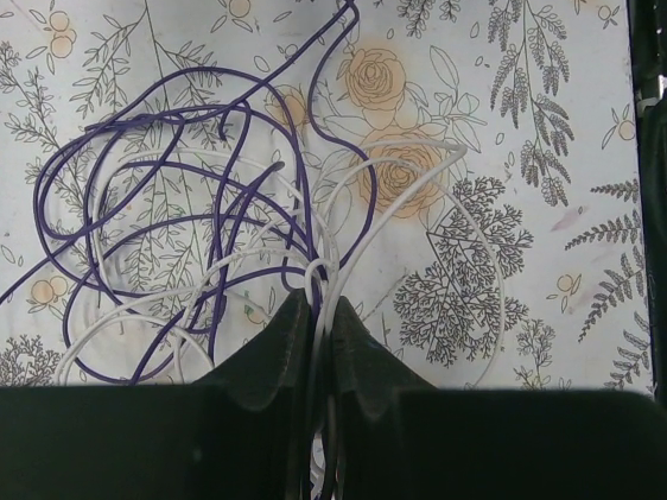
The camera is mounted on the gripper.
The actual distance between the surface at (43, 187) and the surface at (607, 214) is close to 24.9 cm.
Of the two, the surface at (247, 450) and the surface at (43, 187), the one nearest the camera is the surface at (247, 450).
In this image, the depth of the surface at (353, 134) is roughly 20.2 cm.
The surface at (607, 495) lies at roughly 2.9 cm from the camera.
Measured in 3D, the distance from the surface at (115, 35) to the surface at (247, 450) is 20.1 cm.
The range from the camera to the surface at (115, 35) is 19.3 cm.
